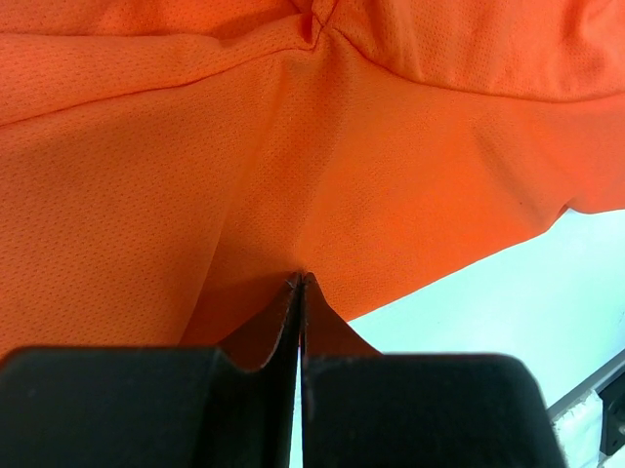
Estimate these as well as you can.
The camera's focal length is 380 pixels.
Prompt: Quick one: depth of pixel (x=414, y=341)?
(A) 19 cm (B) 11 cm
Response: A

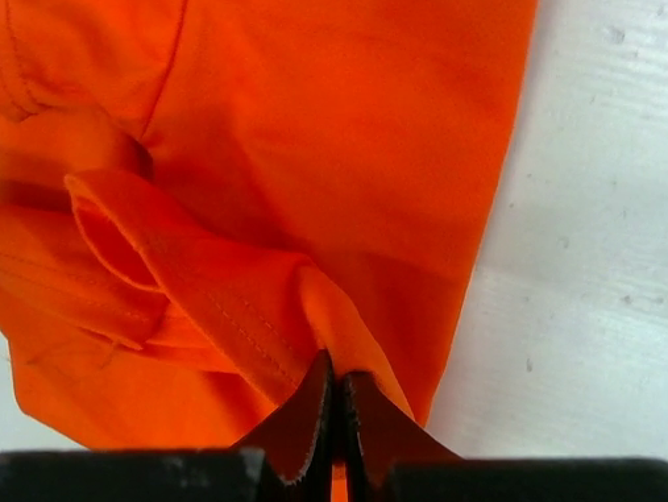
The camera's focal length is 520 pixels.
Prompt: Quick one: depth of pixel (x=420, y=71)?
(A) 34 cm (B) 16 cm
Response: B

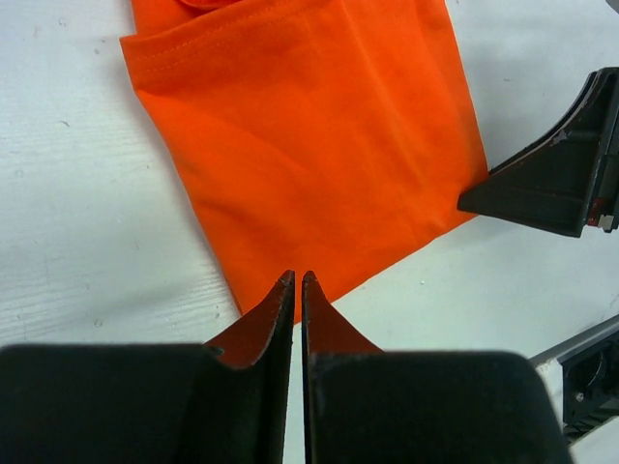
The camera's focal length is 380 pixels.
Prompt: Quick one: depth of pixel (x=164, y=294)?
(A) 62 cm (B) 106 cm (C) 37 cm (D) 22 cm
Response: D

